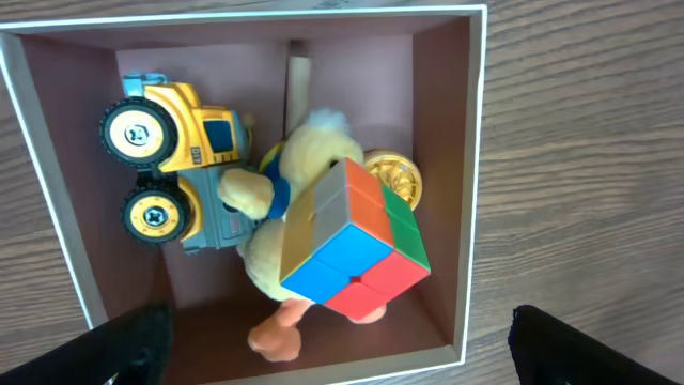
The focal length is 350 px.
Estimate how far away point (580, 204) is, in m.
0.295
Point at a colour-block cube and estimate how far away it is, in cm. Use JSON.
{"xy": [355, 258], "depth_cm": 14.9}
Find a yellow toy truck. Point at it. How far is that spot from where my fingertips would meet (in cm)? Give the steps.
Where the fingertips would meet: at (339, 316), depth ≈ 9.5 cm
Yellow toy truck: at (179, 138), depth ≈ 17.5 cm
Forward = object depth - fingertip depth = 17.5 - 9.5 = 8.0 cm
Right of the fingertips ≈ -8.2 cm
Down from the fingertips ≈ -6.1 cm
Straight-line distance = sqrt(forward^2 + right^2 + down^2) = sqrt(8.0^2 + (-8.2)^2 + (-6.1)^2) = 13.0 cm
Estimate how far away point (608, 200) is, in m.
0.298
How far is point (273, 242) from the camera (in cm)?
20.1
